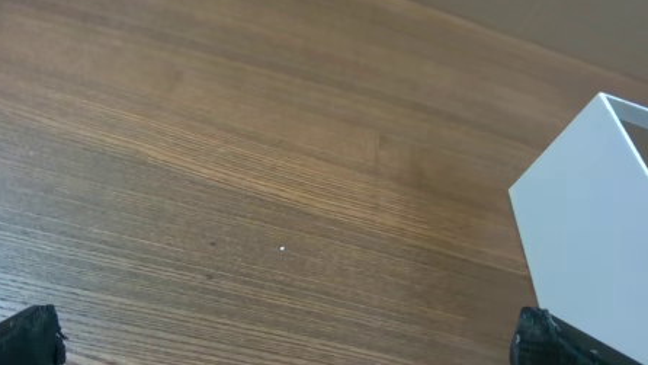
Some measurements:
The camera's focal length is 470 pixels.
From where the picture was taken, point (x=451, y=348) is about 27.4 cm away.
Along the camera's viewing axis, point (x=167, y=357) is 21.7 cm out.
Measured in 3D, the distance from point (x=451, y=348) to point (x=66, y=317) is 20.2 cm.
Out of point (x=3, y=287) and point (x=234, y=229), closest to the camera is point (x=3, y=287).
